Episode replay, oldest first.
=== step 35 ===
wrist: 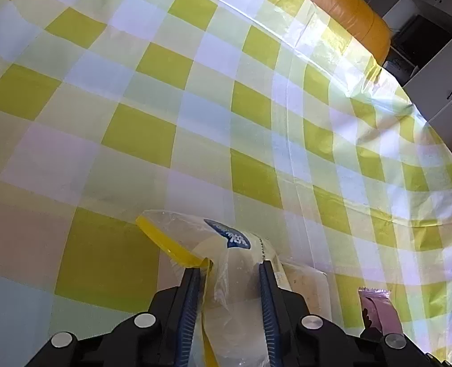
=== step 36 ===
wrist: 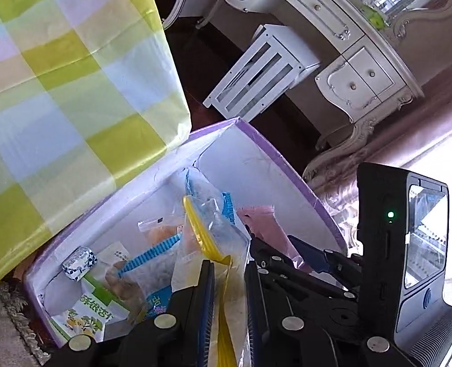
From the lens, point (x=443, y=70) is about 104 centimeters away.
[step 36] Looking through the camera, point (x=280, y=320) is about 7 centimeters away.
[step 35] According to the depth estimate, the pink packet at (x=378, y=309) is 17 centimeters from the camera.
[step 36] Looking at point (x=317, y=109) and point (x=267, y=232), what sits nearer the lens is point (x=267, y=232).
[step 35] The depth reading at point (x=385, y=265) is 30 centimeters.
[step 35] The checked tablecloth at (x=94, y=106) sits 20 centimeters from the camera.
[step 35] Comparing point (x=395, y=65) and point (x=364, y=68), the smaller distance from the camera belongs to point (x=364, y=68).
